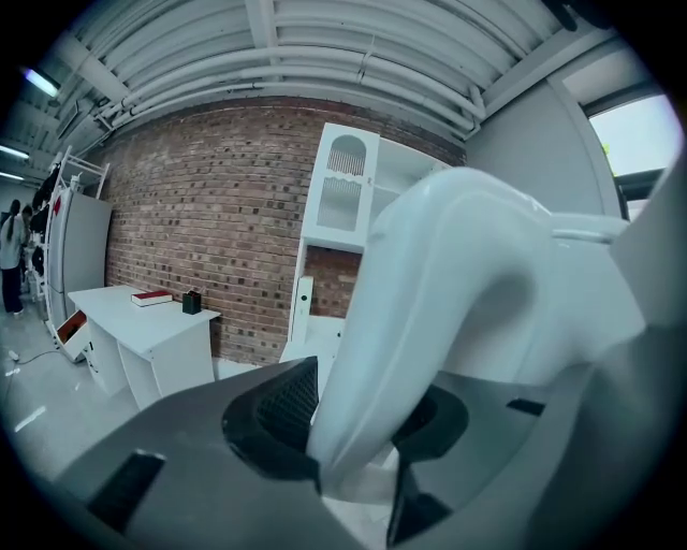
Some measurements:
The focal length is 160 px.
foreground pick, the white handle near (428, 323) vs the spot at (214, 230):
The white handle near (428, 323)
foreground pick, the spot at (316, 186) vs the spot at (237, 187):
The spot at (316, 186)
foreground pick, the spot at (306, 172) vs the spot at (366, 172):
The spot at (366, 172)
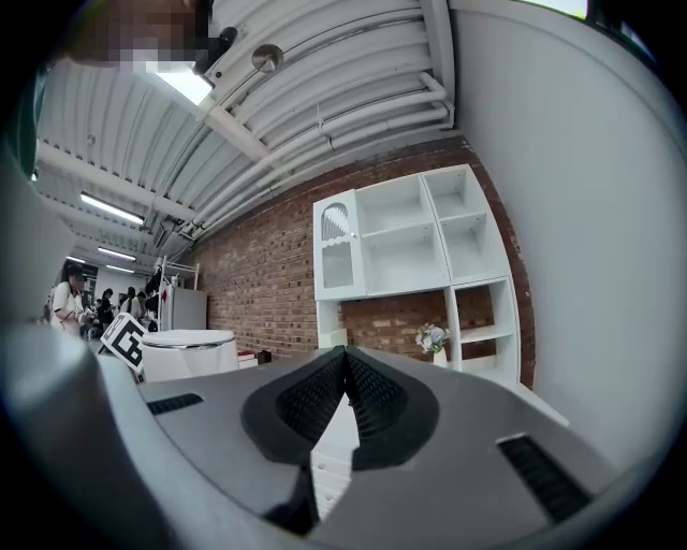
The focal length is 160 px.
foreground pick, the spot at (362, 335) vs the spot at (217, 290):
The spot at (362, 335)
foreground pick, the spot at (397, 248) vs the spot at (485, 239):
The spot at (485, 239)
